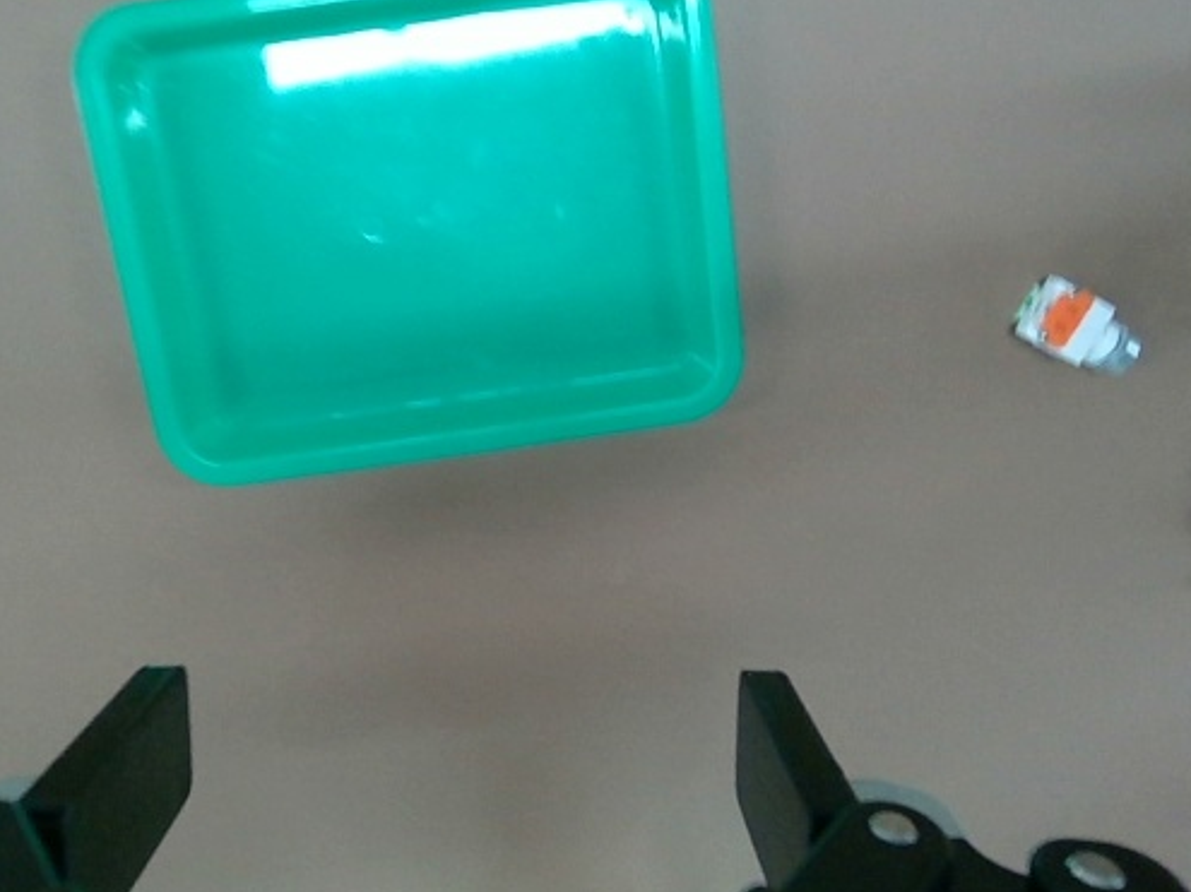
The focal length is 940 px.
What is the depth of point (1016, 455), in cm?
56.8
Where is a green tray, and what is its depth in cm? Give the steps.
Pixel: (417, 210)
Edge pixels: (114, 254), (724, 169)
Span in the image = √((724 − 114)² + (254 − 169)²) = 616 px
Actual span ≈ 32.9 cm
Depth = focal length × actual span ÷ span in the image = 940 × 32.9 ÷ 616 = 50.2 cm
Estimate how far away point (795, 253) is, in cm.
53.8
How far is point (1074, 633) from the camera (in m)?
0.594
